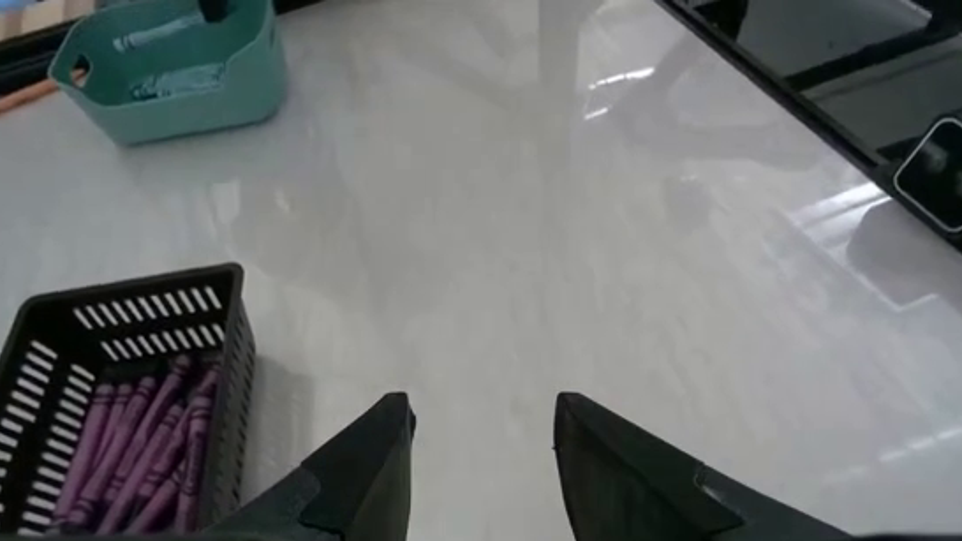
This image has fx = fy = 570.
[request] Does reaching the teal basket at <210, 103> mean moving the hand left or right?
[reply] Left.
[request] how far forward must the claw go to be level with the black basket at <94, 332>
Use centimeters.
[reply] ~18.0 cm.
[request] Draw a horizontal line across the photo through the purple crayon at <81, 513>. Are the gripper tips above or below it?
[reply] Above.
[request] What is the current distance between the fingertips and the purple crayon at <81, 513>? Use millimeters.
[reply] ~232 mm.
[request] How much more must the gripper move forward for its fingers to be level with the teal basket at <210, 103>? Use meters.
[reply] ~0.349 m.
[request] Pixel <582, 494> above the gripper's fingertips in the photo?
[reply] No.
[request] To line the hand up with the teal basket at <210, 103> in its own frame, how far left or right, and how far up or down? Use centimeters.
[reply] 17.2 cm left; 6.4 cm up.
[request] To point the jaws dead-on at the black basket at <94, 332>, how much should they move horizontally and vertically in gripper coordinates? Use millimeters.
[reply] 187 mm left; 51 mm down.
